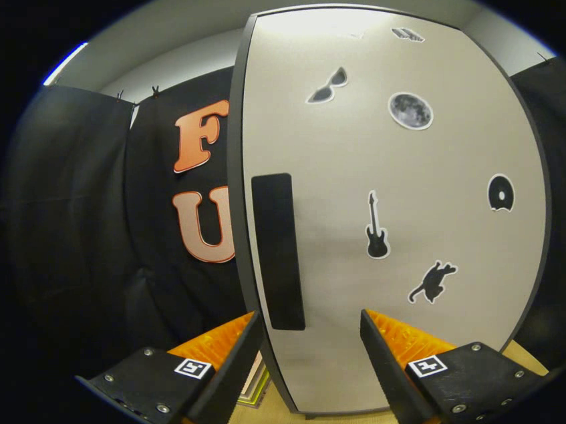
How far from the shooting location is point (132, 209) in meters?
0.79

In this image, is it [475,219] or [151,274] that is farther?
[151,274]

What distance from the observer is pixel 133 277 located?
0.75 meters

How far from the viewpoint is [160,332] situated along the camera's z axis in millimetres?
708

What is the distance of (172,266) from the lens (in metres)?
0.77

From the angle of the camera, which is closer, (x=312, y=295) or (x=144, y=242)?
(x=312, y=295)

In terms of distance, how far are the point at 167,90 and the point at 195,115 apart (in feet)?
1.12

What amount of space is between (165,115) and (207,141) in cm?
32.5

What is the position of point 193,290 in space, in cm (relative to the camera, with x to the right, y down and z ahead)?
(-36.0, 34.3, 75.7)

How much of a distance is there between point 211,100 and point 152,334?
3.831 feet

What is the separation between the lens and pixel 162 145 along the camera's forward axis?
791mm

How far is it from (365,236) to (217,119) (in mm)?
795

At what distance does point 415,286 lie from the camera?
0.568ft

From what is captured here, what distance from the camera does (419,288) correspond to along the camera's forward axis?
172 mm

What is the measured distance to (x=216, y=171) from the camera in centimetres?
75.5

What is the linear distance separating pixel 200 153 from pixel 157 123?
35.0 cm

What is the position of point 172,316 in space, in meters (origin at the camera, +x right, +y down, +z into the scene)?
(-0.498, 0.500, 0.754)

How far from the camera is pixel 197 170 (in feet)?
2.51

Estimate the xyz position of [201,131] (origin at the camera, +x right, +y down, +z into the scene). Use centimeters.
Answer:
(-32.7, -36.3, 76.6)

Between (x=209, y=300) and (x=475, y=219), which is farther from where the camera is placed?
(x=209, y=300)

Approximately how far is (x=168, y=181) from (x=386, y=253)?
32.89 inches
